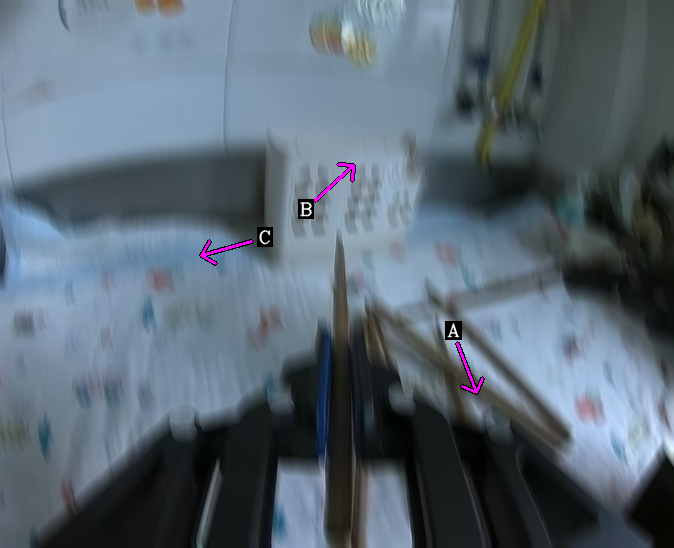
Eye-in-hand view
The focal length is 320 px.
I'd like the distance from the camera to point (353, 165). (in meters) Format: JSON {"value_m": 0.303}
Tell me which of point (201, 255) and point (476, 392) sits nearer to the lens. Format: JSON {"value": "point (476, 392)"}
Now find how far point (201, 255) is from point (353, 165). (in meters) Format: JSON {"value_m": 0.202}
